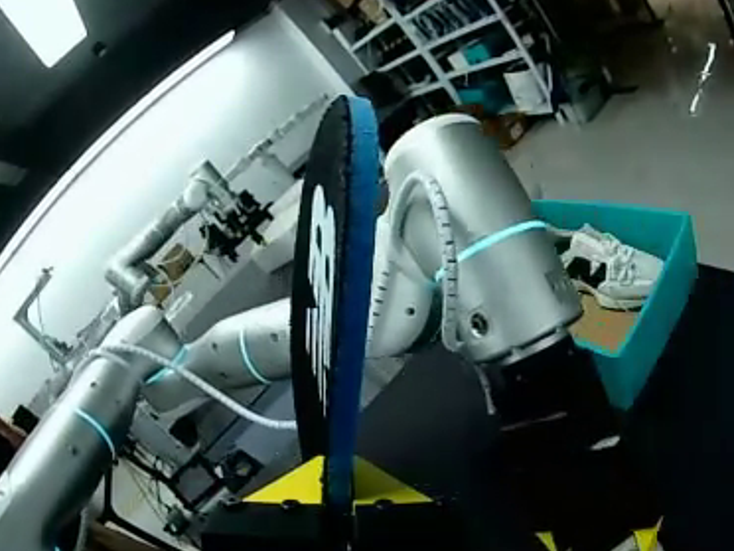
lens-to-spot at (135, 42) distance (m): 3.57
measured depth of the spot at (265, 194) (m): 4.11
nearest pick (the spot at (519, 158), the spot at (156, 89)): spot at (519, 158)
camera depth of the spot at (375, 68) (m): 4.50
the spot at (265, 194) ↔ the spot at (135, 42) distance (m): 2.42
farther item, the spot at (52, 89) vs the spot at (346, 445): spot at (52, 89)
